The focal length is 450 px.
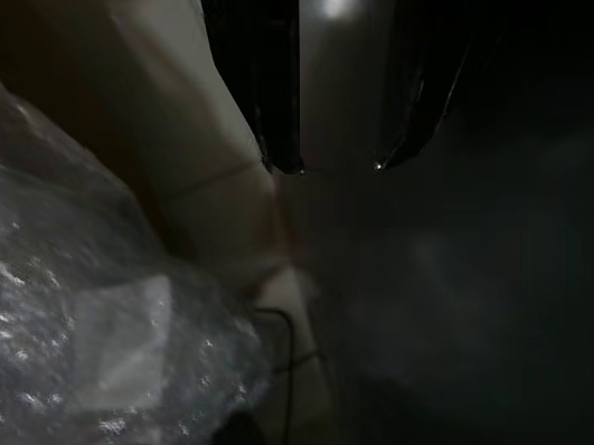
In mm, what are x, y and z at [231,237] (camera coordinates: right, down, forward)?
(-132, 30, 890)

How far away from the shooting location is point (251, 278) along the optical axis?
937mm

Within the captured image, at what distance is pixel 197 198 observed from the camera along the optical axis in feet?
2.789

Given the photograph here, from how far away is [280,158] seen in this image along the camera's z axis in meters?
0.094

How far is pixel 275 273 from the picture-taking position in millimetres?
942

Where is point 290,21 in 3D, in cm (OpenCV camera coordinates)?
(-0.1, -3.2, 6.9)

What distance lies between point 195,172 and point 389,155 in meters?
0.770

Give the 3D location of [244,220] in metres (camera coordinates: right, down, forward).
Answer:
(-0.104, -0.004, 0.880)

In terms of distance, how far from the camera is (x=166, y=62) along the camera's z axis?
28.18 inches

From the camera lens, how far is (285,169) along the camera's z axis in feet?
0.321

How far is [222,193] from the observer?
0.853 m

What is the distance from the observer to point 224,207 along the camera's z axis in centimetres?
86.3

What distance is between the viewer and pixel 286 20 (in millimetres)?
69
